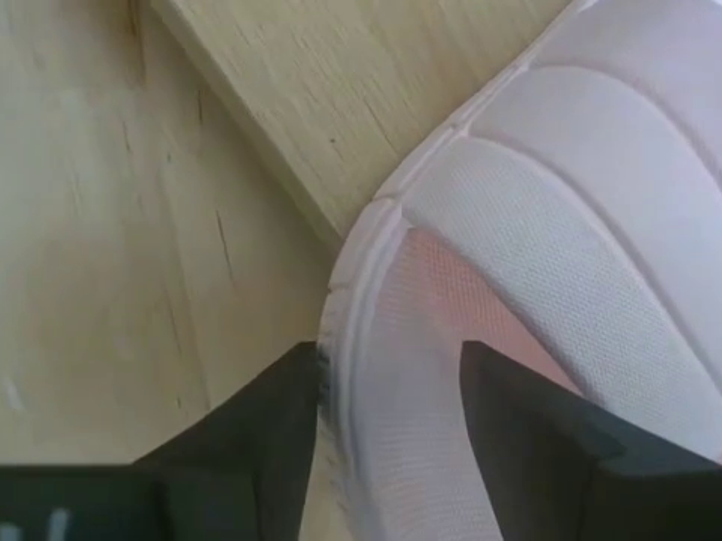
The actual distance between the surface at column 20, row 457 and the surface at column 288, row 84 is close to 126 millimeters.
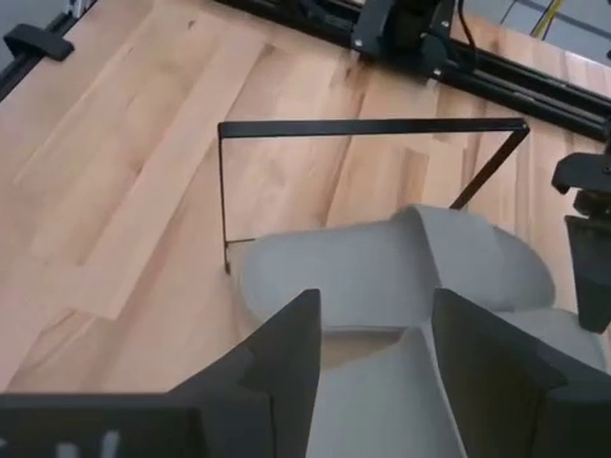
The actual distance between the surface at column 196, row 70 and the surface at column 544, row 309 is close to 430 millimeters.
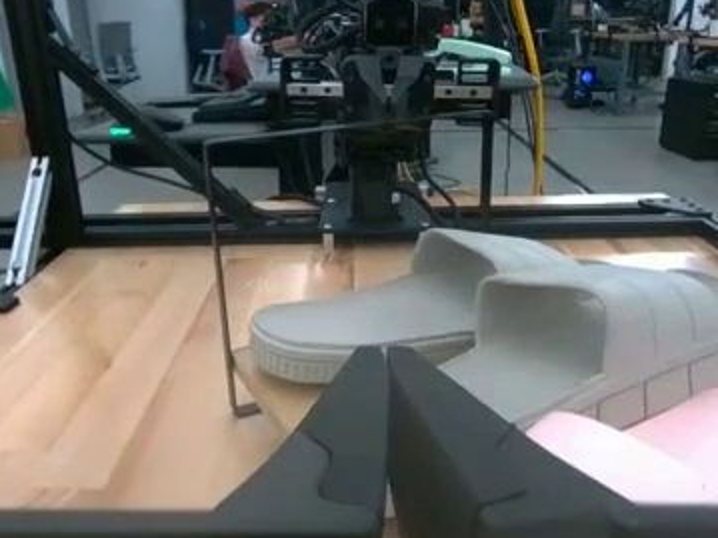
The actual distance between the surface at column 599, row 459 and the surface at column 687, row 81 is close to 5271 millimeters.
